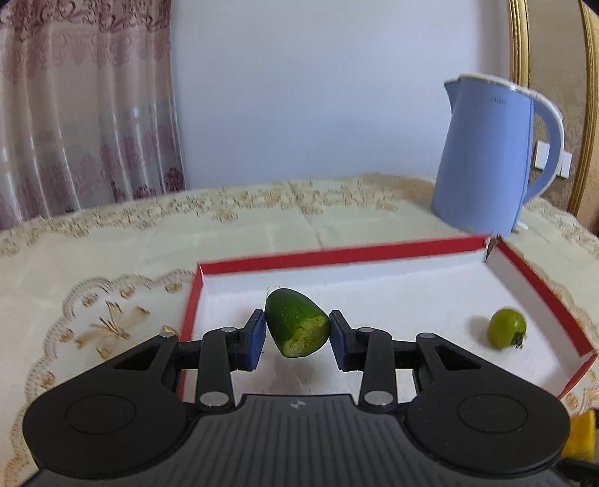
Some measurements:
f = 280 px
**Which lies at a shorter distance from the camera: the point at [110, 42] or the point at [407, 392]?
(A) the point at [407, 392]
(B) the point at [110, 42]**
(A)

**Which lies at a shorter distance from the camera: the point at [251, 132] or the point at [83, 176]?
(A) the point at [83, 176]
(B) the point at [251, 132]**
(A)

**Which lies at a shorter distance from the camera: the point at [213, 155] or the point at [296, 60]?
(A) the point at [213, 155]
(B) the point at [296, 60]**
(B)

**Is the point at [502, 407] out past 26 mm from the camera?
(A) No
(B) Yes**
(B)

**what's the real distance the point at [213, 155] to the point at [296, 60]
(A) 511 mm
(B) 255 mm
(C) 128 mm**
(A)

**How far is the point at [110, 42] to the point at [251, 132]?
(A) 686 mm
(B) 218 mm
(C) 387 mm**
(A)

